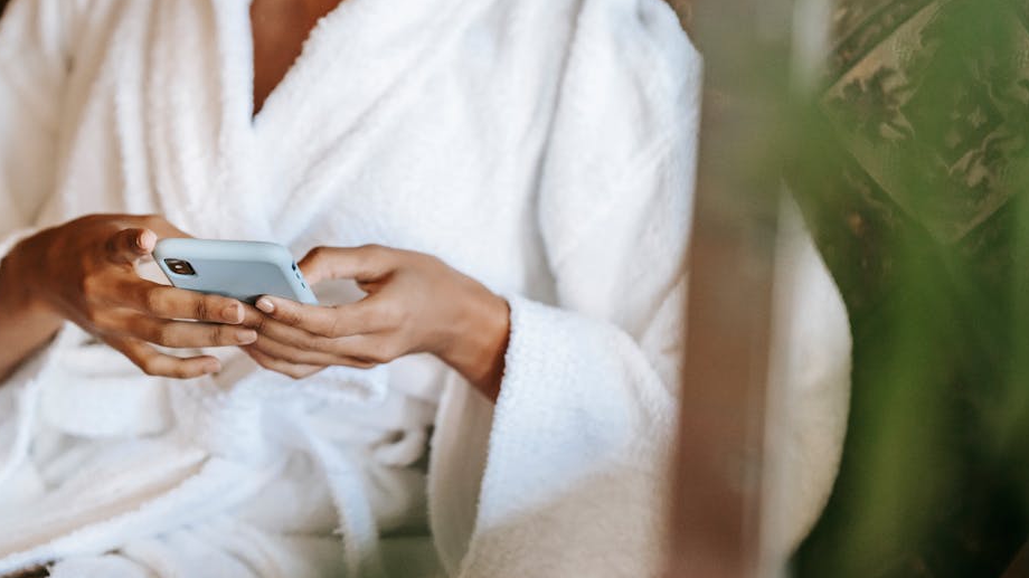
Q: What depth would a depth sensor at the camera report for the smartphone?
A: about 4.6 ft
